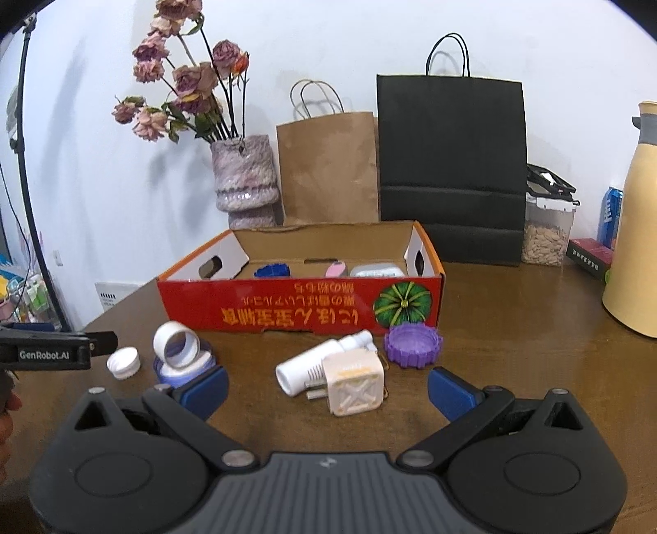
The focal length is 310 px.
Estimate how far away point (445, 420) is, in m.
0.214
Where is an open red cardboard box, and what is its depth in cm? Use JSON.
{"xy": [304, 308], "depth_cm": 32.1}
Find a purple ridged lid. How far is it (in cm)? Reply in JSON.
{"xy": [414, 344], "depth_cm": 27.5}
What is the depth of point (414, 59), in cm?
45.2
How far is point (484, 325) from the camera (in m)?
0.325
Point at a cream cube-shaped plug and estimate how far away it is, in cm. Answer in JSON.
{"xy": [355, 384], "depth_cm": 21.9}
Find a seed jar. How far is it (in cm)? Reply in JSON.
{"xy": [548, 234], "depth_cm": 43.9}
